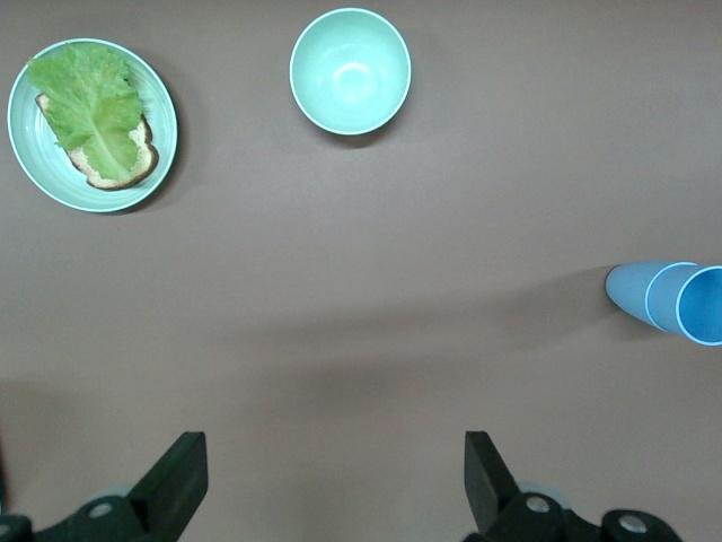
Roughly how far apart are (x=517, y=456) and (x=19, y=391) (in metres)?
0.68

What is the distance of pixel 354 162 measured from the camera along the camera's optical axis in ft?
1.77

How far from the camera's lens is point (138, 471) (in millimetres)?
596

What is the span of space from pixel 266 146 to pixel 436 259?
0.25m

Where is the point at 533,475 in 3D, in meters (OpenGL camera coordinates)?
(0.232, -0.275, -0.597)

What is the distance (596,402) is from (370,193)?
0.41 m

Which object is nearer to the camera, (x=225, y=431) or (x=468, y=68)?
(x=468, y=68)

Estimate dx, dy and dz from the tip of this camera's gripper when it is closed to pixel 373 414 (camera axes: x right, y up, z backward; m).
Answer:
(0.023, -0.124, -0.421)

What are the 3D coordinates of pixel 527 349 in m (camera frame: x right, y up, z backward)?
(0.214, -0.097, -0.573)

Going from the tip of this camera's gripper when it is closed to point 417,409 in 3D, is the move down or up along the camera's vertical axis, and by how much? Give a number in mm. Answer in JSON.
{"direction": "down", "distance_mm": 116}

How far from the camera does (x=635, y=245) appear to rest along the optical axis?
555 mm

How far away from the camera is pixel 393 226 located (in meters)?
0.55

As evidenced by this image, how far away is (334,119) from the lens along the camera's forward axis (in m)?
0.52

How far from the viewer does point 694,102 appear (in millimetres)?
531

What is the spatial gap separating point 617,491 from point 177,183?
71.8 centimetres

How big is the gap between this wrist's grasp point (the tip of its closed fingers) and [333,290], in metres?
0.40

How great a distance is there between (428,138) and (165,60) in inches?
13.09

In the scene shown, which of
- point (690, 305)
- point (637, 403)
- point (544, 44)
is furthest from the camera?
point (637, 403)

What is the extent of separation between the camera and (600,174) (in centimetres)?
54.3

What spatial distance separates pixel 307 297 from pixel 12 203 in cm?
38.9

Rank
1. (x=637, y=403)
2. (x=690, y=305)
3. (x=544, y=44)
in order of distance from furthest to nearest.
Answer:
(x=637, y=403)
(x=544, y=44)
(x=690, y=305)

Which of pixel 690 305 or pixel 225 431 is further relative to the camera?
pixel 225 431

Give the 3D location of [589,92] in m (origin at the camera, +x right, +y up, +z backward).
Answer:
(0.275, 0.224, -0.530)

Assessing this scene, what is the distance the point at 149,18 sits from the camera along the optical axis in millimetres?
518

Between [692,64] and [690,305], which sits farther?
[692,64]

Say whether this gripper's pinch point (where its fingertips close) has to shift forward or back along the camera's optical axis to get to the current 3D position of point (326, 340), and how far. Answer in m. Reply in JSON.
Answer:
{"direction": "forward", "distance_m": 0.407}

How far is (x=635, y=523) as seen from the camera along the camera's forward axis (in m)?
0.09
